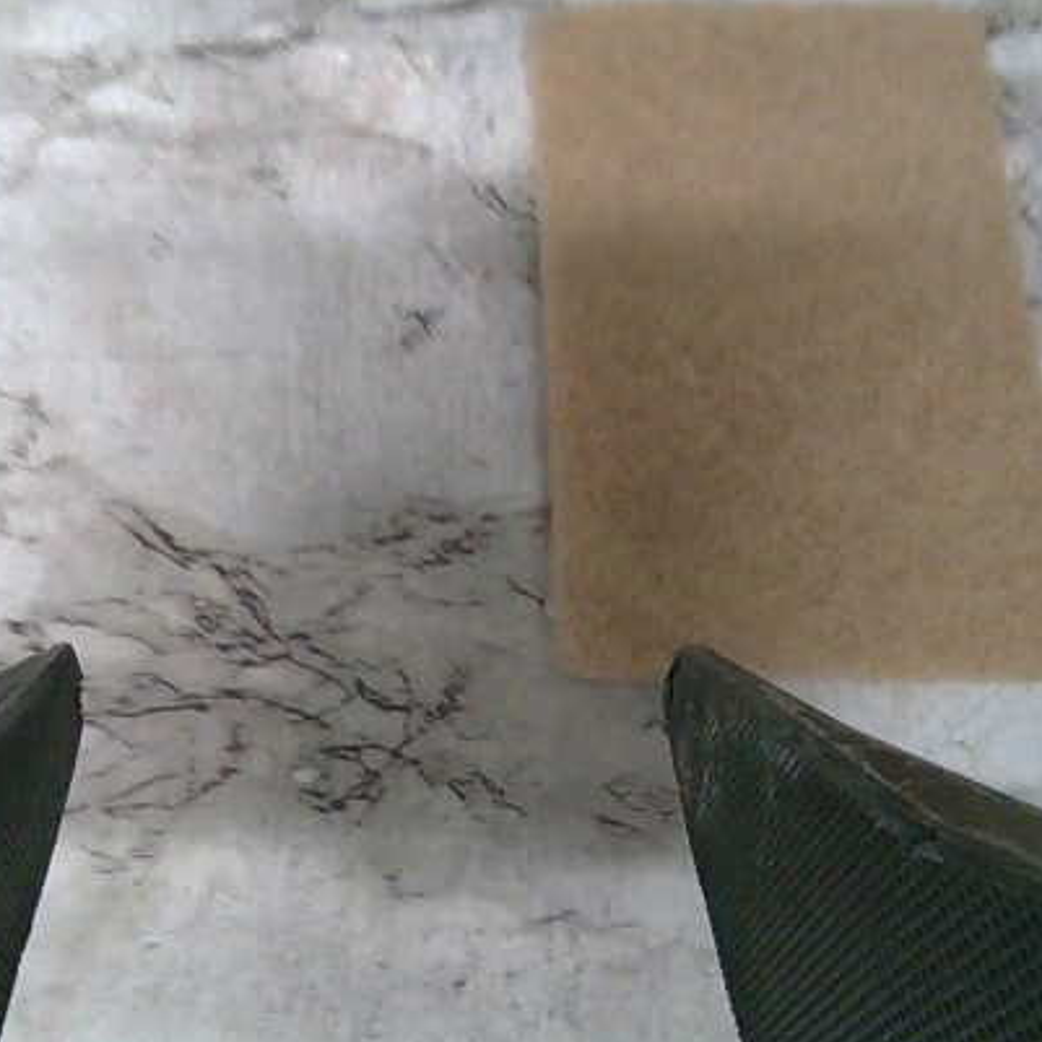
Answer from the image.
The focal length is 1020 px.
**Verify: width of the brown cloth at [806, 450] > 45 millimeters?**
Yes.

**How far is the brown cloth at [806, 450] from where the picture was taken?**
198 millimeters.

